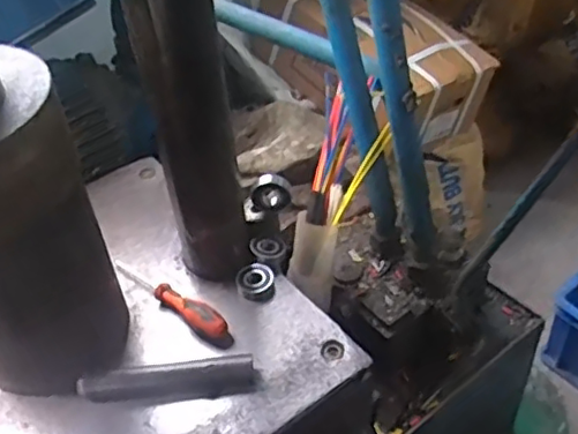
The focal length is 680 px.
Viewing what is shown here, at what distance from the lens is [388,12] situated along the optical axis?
557 millimetres

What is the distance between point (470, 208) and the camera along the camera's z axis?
4.037ft

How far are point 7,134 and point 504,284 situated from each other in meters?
1.079

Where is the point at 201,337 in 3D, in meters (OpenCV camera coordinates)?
(-0.076, 0.104, 0.591)

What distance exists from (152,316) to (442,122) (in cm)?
69.5

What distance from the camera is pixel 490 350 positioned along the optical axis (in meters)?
0.794

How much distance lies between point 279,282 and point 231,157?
134 millimetres

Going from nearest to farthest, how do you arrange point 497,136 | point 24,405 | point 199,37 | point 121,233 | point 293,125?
point 199,37
point 24,405
point 121,233
point 293,125
point 497,136

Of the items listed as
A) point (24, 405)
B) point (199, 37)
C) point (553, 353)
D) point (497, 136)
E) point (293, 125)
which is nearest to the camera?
point (199, 37)

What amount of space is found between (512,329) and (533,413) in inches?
9.85

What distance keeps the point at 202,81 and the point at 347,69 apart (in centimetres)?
17.7

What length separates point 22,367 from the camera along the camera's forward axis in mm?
551

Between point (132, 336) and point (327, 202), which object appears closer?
point (132, 336)

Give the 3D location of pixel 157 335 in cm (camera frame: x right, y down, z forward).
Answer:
(-11.8, 10.6, 61.5)

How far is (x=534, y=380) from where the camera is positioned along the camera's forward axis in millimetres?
1054

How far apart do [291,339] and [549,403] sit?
0.609 m

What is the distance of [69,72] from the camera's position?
909 mm

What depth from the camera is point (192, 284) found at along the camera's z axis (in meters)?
0.659

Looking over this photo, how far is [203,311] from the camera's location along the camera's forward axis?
59.6cm

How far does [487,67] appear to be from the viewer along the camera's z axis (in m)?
1.148

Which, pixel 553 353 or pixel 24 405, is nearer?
pixel 24 405

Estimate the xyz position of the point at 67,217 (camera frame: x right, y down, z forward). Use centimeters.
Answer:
(-15.9, 0.0, 49.2)

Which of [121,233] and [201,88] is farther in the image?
[121,233]
